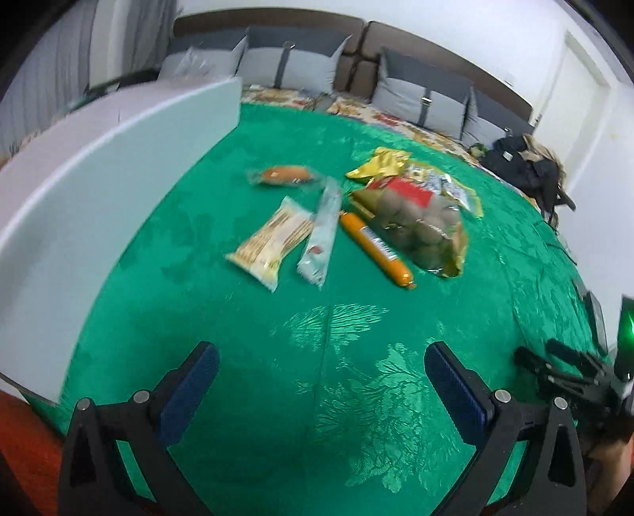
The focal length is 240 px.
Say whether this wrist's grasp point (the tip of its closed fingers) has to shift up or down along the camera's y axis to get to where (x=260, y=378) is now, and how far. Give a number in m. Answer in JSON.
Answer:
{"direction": "down", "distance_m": 0.030}

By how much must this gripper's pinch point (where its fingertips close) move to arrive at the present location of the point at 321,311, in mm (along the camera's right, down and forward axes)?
(2, -7, 46)

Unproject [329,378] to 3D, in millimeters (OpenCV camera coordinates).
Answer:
(6, 67, 145)

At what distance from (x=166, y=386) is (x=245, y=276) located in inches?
4.83

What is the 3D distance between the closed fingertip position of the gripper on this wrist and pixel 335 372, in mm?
37

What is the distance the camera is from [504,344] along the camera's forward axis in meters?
0.186

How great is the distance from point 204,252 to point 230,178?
0.401 feet

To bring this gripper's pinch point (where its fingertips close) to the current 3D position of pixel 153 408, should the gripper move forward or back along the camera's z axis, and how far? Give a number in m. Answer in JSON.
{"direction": "back", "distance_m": 0.076}

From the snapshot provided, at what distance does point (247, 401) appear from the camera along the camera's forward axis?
126mm

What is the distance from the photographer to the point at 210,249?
19.3 cm

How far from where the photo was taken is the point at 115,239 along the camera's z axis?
151 millimetres

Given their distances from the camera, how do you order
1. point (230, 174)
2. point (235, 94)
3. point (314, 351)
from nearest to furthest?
point (314, 351), point (230, 174), point (235, 94)

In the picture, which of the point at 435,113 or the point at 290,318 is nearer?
the point at 290,318

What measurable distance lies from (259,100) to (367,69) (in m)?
0.725

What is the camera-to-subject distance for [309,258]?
0.188 meters

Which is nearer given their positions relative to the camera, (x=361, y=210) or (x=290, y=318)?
(x=290, y=318)

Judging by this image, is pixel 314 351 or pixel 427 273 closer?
pixel 314 351

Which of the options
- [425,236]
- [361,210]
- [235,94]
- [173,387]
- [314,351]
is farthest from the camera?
[235,94]

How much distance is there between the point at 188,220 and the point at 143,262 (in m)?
0.062

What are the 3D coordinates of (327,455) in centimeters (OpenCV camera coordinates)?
(0.4, 10.6, 11.3)

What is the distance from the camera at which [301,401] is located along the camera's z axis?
0.133 m

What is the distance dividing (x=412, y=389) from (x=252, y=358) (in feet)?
0.364

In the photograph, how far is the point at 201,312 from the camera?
0.156 metres

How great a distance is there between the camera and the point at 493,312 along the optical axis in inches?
8.28

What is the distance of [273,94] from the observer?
0.905 metres

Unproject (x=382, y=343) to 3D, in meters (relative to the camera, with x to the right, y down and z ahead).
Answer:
(0.045, 0.051, 0.168)

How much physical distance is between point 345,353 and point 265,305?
65mm
